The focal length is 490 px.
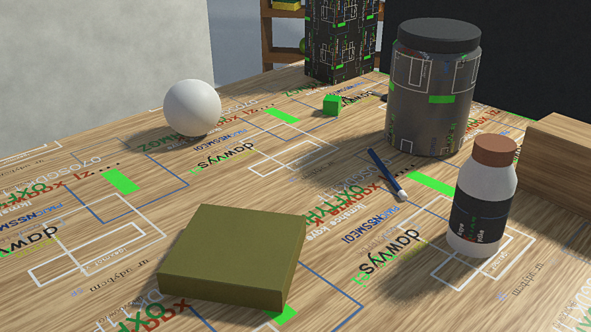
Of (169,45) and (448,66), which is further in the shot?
(169,45)

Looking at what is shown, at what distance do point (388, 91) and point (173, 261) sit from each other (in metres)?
0.301

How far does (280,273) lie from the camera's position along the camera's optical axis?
35.1cm

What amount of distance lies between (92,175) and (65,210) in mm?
61

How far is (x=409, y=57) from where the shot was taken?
0.485 metres

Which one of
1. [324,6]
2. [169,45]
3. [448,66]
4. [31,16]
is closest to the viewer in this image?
[448,66]

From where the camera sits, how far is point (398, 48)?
50.0 cm

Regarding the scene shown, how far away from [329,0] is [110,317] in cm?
48.8

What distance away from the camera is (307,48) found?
0.726 metres

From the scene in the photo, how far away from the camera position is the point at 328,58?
700 mm

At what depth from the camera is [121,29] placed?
0.937 m

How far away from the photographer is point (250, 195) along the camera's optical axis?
0.473m

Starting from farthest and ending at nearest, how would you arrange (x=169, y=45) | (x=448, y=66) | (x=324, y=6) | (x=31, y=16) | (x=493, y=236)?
1. (x=169, y=45)
2. (x=31, y=16)
3. (x=324, y=6)
4. (x=448, y=66)
5. (x=493, y=236)

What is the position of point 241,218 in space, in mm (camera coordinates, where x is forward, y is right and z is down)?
(407, -45, 43)

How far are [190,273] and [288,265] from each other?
0.232 feet

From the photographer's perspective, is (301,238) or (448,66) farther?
(448,66)

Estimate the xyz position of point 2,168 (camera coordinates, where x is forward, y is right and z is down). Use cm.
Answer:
(51.8, -30.9, 0.2)

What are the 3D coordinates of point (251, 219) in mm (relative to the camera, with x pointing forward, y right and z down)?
(405, -36, 44)

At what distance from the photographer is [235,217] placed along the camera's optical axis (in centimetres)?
40.7

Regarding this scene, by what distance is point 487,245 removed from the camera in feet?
1.276

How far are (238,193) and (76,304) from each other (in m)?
0.175

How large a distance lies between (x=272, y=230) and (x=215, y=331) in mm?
92

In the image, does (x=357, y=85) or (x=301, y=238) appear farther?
(x=357, y=85)
